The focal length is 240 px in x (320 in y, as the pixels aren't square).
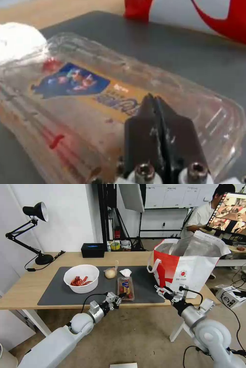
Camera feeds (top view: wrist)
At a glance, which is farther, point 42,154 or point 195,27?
point 195,27

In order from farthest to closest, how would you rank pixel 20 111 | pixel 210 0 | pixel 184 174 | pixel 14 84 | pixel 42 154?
pixel 210 0 → pixel 14 84 → pixel 20 111 → pixel 42 154 → pixel 184 174

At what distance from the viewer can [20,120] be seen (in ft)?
0.624

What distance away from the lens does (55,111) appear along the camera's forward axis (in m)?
0.197

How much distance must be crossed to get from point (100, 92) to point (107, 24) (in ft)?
0.807

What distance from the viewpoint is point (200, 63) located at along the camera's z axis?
0.991 ft

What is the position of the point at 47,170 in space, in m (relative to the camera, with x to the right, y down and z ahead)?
(-0.053, 0.042, 0.169)

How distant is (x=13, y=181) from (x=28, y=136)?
27mm

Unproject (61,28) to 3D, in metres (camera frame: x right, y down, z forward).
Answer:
(-0.113, -0.088, 0.452)

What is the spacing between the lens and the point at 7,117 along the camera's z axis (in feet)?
0.667

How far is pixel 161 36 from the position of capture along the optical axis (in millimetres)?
382

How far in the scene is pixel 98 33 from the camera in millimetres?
413

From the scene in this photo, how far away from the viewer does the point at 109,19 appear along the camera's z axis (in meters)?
0.472

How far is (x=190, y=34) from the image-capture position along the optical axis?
376 mm

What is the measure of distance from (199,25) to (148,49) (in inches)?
3.22

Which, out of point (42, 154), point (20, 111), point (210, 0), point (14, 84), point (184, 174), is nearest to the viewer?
point (184, 174)

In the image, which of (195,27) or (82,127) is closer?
(82,127)

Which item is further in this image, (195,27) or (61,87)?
(195,27)

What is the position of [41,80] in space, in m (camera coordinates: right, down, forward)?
(-0.080, -0.008, 0.239)

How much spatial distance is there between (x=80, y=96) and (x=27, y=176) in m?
0.065

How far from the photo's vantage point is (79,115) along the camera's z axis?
0.191 m

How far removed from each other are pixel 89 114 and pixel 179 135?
94 millimetres

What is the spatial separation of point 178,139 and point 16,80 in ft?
0.617
